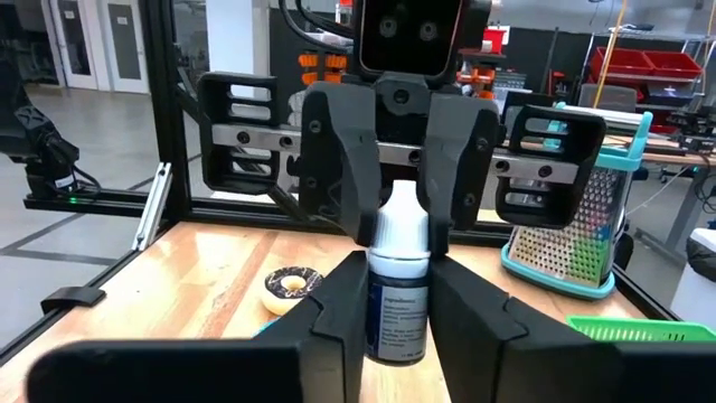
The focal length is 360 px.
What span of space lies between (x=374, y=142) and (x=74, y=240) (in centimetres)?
276.6

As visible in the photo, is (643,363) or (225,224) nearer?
(643,363)

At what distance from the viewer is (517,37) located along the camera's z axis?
13.962 ft

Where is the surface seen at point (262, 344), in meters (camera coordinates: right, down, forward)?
(-0.010, 0.014, 0.035)

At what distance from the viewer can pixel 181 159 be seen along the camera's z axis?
61.4 centimetres

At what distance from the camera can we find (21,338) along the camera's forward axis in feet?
1.214

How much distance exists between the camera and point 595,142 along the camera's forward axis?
16.3cm

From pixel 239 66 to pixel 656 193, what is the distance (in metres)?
4.364

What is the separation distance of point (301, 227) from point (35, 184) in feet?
1.573

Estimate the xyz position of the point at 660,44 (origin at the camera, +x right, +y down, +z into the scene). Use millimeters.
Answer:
(3401, -1798, 4040)

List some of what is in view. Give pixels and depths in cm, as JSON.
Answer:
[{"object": "small bottle", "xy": [397, 302], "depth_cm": 9.5}]

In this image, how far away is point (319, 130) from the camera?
15.8cm

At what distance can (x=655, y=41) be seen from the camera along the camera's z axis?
4.046m

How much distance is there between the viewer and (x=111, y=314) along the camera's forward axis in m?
0.414

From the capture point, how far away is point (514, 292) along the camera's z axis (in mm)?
514

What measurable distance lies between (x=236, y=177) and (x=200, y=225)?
0.507 metres

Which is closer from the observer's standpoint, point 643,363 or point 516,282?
point 643,363

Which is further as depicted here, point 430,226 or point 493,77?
point 493,77
